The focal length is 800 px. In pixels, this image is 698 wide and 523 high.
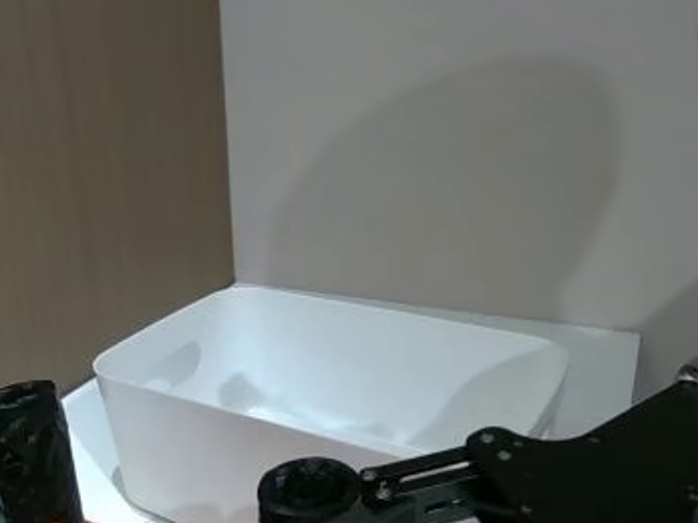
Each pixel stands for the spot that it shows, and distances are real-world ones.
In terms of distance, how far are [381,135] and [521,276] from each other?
226 millimetres

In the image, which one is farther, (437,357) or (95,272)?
(95,272)

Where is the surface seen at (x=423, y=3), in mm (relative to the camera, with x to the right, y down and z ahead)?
(76, -270, 874)

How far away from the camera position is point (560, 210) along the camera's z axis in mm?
891

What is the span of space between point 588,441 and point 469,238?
2.220 feet

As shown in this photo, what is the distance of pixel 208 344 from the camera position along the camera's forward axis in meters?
0.66

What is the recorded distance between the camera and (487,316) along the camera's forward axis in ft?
3.12

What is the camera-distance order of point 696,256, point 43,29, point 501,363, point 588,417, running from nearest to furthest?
point 501,363, point 43,29, point 588,417, point 696,256

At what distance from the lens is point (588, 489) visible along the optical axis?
241 mm

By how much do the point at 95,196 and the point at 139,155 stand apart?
0.275 ft

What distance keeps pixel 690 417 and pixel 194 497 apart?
35.2 centimetres

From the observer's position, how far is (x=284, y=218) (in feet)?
3.27

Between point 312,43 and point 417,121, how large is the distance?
0.15 metres

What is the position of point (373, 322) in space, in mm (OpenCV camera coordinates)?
(19, 51, 650)

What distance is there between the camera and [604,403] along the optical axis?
2.480 ft

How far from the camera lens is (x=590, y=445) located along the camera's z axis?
261mm

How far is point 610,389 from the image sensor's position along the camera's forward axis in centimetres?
78.6

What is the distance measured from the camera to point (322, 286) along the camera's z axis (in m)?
1.01

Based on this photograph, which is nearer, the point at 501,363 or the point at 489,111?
the point at 501,363

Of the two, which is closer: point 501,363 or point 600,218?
point 501,363

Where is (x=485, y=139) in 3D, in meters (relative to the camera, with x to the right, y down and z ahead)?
(0.146, -0.130, 0.895)

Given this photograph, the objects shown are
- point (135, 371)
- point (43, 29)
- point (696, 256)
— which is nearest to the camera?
point (135, 371)

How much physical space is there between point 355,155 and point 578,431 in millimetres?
414
